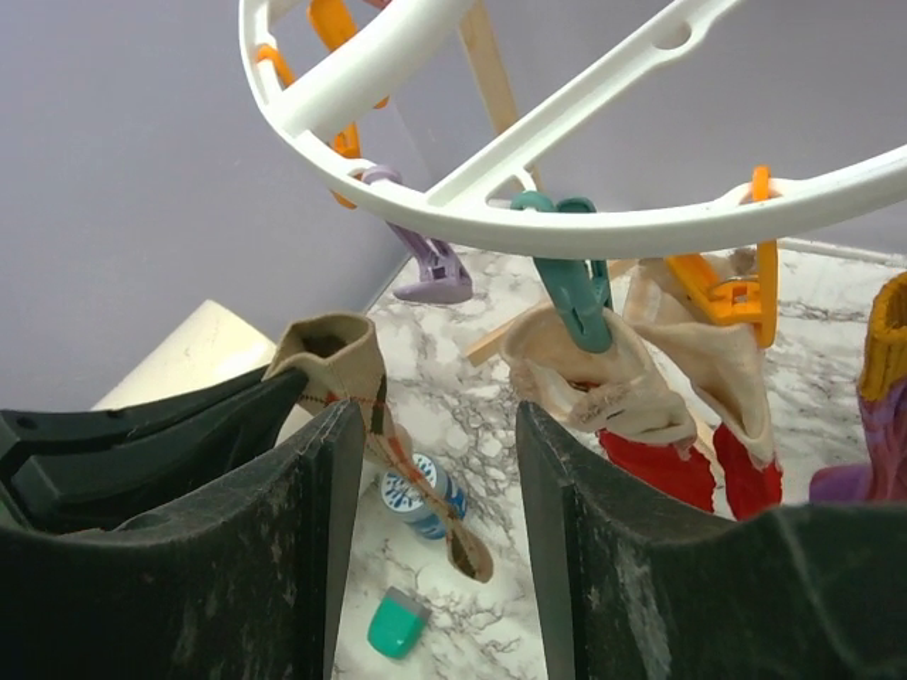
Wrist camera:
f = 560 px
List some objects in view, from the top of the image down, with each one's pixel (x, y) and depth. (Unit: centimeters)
- wooden stick: [476, 34], 42.4 cm
- white plastic hanger rack: [339, 89], 19.9 cm
- wooden stick: [486, 347], 66.9 cm
- blue and white can: [406, 503], 51.2 cm
- green eraser: [398, 622], 49.8 cm

